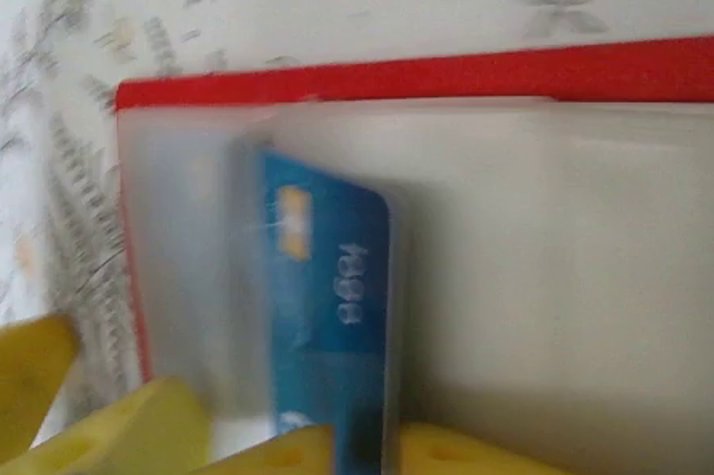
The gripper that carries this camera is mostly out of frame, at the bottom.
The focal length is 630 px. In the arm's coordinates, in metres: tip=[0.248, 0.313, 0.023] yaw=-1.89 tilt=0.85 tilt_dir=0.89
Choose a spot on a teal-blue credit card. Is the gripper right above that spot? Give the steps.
Teal-blue credit card: pixel (320, 266)
Spot straight below the gripper: (378, 449)
Error right in the picture ≈ -0.013 m
Error up in the picture ≈ 0.026 m
Picture right, in the arm's axes = (cos(yaw), sin(yaw)) = (cos(-1.89), sin(-1.89)) = (-0.314, -0.949)
Picture up, in the arm's axes = (-sin(yaw), cos(yaw)) = (0.949, -0.314)
Move = error right × picture right + error up × picture up = -0.013 × (-0.314, -0.949) + 0.026 × (0.949, -0.314) = (0.029, 0.004) m
Goal = tip + move = (0.248, 0.313) + (0.029, 0.004) = (0.277, 0.317) m
Length of the move = √(0.029² + 0.004²) = 0.029 m
Lined up (within 0.02 m)? 0.029 ≥ 0.02, so no
